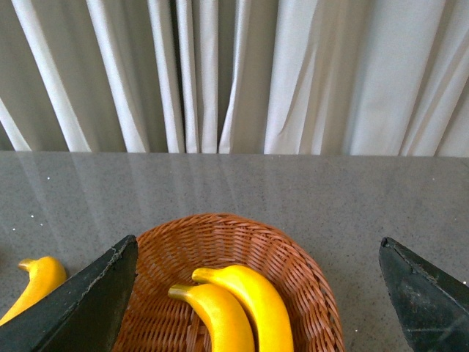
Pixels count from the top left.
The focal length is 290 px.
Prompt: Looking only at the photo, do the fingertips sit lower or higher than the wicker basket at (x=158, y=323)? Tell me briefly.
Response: The fingertips are higher in the photo.

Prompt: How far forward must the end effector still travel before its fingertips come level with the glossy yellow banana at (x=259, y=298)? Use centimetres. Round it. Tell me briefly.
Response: I'd say 11 cm.

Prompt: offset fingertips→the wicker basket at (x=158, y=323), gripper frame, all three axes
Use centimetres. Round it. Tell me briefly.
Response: That's 9 cm left, 21 cm down and 11 cm forward.

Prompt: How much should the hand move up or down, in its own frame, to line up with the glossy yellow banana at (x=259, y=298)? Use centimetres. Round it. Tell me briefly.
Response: You'd move 17 cm down.

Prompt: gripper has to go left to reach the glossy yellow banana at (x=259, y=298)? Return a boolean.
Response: False

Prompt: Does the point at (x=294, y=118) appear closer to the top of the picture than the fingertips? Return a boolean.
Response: True.

